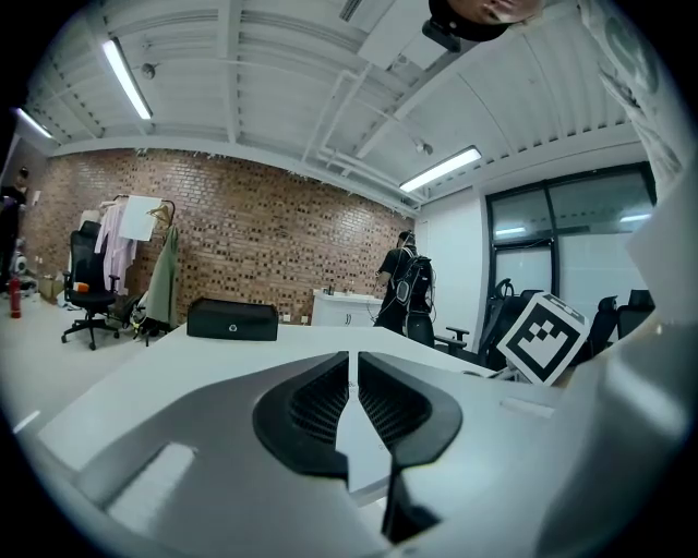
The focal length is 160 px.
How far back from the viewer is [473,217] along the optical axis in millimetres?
2059

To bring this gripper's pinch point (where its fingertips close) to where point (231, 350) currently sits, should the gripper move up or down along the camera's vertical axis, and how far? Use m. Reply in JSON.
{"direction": "down", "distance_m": 0.117}

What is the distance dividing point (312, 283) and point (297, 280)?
0.715ft

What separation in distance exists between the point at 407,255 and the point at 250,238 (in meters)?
1.868

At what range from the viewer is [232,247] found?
5.876 ft

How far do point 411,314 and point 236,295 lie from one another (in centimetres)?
200.5

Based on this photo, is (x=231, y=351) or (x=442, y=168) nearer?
(x=231, y=351)

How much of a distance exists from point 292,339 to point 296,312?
1812mm

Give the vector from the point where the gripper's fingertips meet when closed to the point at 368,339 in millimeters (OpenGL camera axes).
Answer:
(56, -185, -470)

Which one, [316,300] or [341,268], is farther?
[341,268]

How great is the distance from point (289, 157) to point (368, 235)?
173.9 cm

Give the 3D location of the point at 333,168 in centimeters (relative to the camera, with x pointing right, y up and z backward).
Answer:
(-27.9, 169.8, -233.8)

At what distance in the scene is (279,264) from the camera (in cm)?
205.8

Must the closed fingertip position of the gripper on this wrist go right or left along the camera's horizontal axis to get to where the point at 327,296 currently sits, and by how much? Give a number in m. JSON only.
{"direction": "left", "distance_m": 0.274}

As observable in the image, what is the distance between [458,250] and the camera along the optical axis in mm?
2274

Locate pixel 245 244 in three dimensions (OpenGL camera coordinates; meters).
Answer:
(-1.328, 0.384, -1.862)

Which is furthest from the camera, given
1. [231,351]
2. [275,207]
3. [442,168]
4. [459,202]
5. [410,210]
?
[410,210]

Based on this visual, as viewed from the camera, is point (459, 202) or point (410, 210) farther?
point (410, 210)

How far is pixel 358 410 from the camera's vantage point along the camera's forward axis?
0.672 ft

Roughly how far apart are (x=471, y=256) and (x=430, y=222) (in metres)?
1.044

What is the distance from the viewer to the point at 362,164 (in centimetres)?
201.3

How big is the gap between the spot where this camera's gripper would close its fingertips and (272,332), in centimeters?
39.7

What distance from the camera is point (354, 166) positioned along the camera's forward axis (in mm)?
2115

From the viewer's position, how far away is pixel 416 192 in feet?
8.301

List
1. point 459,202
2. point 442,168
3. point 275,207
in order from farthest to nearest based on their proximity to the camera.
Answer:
1. point 459,202
2. point 275,207
3. point 442,168

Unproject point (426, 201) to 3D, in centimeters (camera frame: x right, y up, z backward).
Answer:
(139.3, 135.3, -270.0)

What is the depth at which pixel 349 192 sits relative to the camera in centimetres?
250.4
